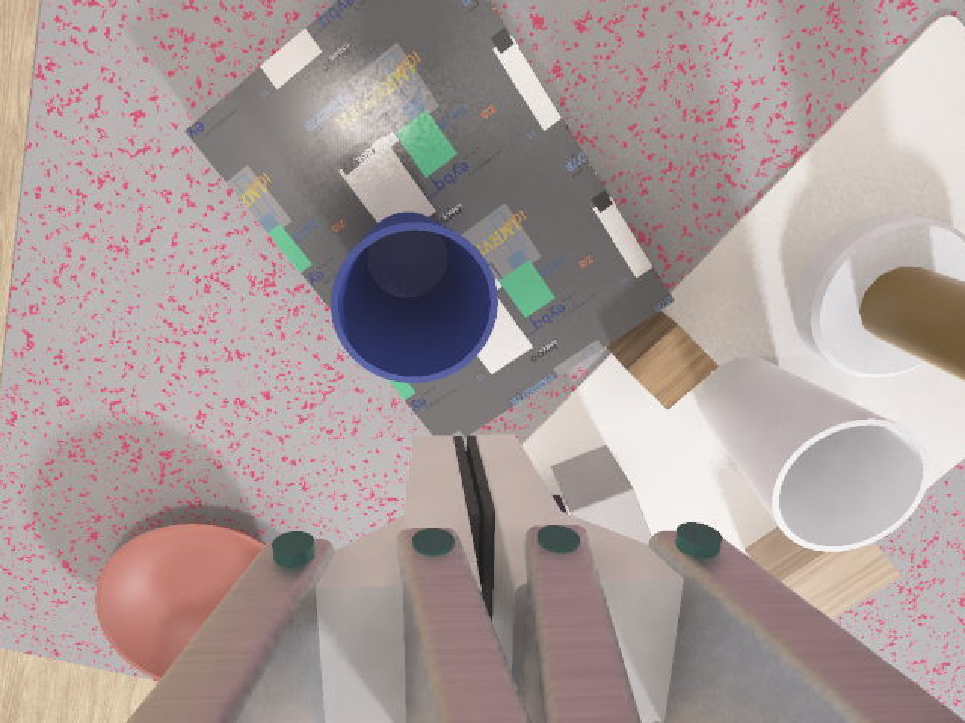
* **the bowl near [168, 589] left-right relation to gripper:** Left.
* **the block near [823, 571] forward separation from fingertips along the approach axis:** 9.9 inches.
* **the cube near [663, 358] L/R of the gripper:** Right.
* **planar fingertip move to the block near [601, 494]:** 4.1 inches to the right, 5.4 inches down.
* **the cup near [834, 473] approach-axis distance ahead of gripper:** 8.7 inches.
* **the cup near [834, 473] lateral offset relative to the gripper:** 8.7 inches to the right.
* **planar fingertip move to the spot at pixel [115, 598]:** 7.4 inches to the left, 9.0 inches down.
